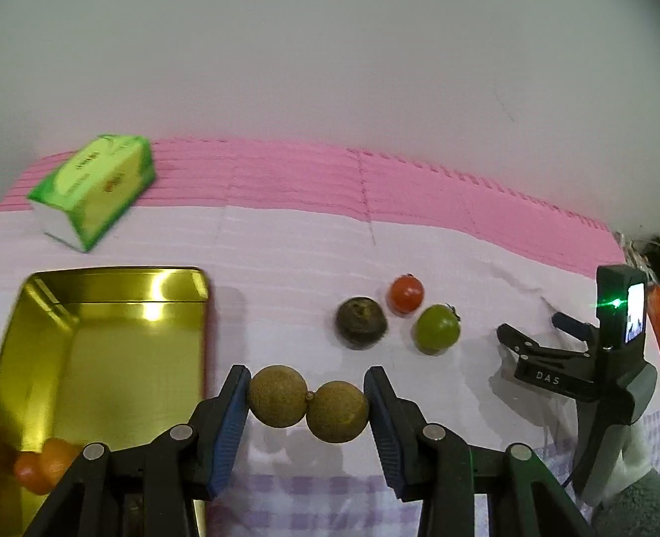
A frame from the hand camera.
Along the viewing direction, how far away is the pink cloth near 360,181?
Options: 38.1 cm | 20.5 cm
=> 38.1 cm
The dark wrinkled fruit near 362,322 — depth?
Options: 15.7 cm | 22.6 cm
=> 22.6 cm
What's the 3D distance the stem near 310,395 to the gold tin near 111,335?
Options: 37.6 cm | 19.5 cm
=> 19.5 cm
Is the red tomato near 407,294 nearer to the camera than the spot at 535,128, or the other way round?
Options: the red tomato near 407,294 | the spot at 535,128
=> the red tomato near 407,294
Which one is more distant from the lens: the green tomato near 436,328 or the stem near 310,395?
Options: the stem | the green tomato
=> the green tomato
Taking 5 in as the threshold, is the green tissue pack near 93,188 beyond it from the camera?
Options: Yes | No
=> Yes
